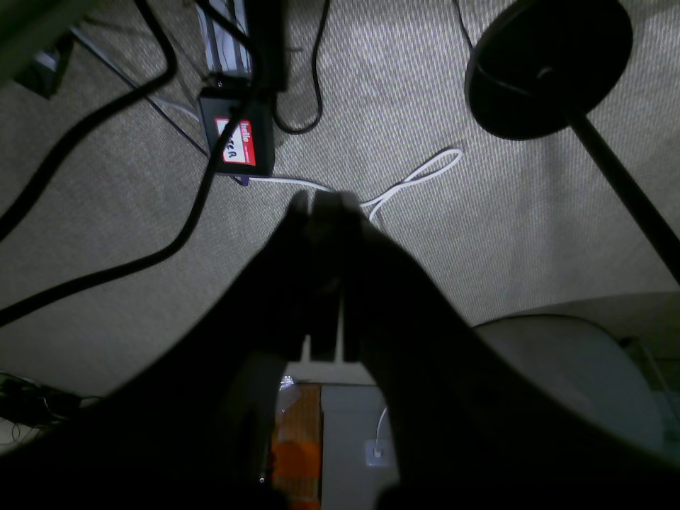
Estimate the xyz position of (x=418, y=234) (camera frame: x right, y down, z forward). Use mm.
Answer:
(140, -36, 704)

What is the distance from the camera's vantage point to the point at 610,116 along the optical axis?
0.53 meters

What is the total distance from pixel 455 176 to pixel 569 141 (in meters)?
0.16

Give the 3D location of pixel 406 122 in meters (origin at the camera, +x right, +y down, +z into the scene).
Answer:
(0.091, -0.183, 0.539)

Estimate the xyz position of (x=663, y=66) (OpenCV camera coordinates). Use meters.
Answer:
(0.395, -0.231, 0.479)

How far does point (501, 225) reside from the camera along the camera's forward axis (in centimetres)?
68.9

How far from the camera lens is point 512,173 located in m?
0.61

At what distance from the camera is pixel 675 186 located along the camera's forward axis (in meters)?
0.62

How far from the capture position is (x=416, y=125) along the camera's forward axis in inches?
21.37

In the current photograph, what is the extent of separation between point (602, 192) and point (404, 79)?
39.3cm

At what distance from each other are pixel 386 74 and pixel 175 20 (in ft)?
0.82

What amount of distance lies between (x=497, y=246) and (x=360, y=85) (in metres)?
0.41

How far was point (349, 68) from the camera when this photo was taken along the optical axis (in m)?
0.48

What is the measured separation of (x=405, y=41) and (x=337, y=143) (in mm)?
159

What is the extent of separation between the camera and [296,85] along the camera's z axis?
1.623 feet

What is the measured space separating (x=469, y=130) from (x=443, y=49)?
4.88 inches

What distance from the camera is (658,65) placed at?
18.84 inches

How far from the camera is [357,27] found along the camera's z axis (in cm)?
44.4
